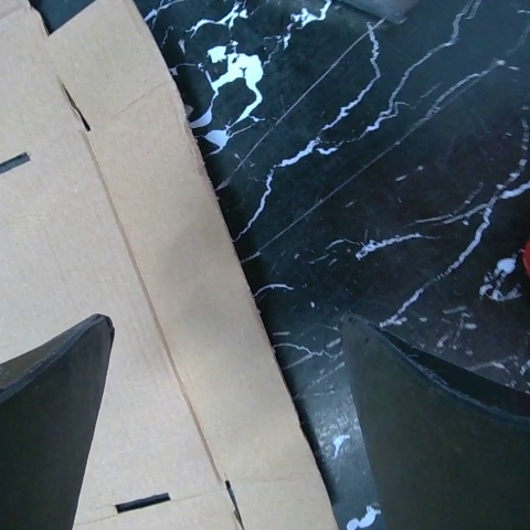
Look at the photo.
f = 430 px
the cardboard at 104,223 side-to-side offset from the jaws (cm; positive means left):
+5.6
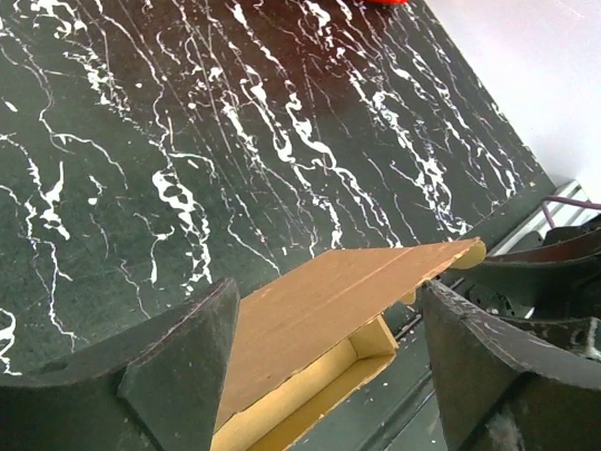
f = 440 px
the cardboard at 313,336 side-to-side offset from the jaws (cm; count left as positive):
+0.8
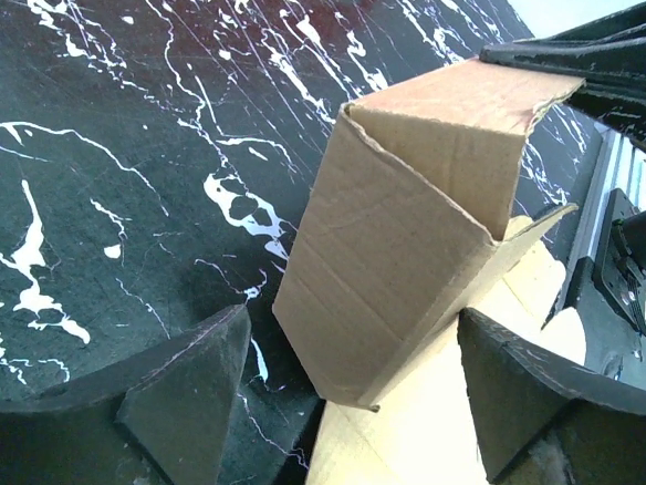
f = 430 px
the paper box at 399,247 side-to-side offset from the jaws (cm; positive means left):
-1.4
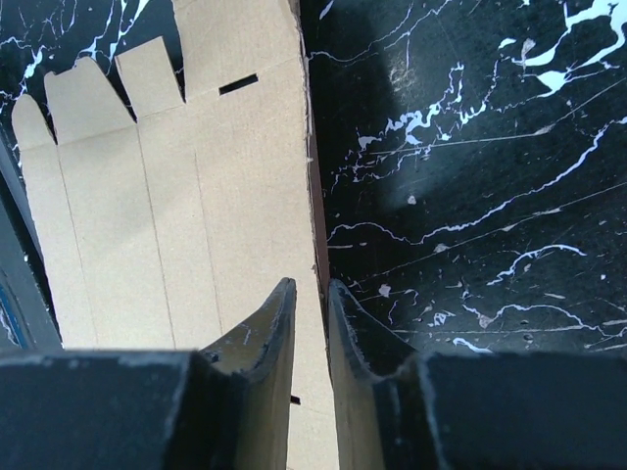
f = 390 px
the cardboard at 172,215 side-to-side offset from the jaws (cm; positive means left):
+9.3
